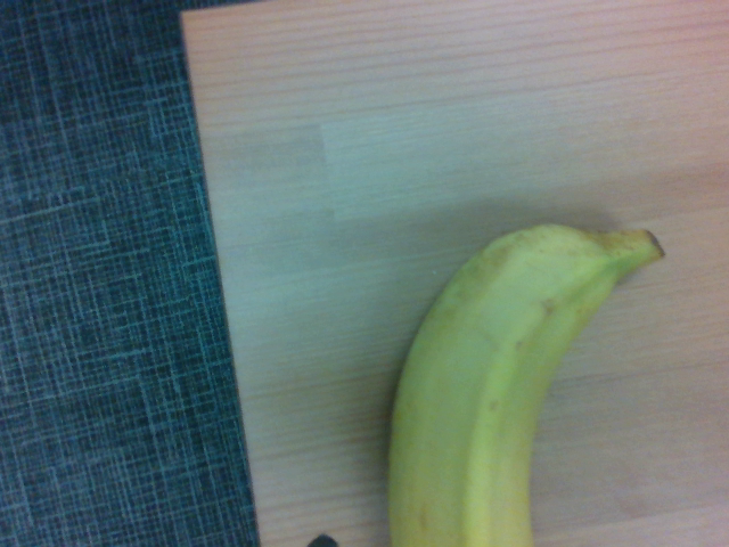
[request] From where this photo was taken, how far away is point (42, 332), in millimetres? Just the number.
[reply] 610
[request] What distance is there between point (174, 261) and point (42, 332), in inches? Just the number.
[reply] 5.2
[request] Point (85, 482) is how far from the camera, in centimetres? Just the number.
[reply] 61.6
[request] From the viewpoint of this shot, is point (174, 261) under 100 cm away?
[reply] Yes
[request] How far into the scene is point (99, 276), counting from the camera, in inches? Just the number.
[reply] 23.9
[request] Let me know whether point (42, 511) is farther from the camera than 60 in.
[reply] No
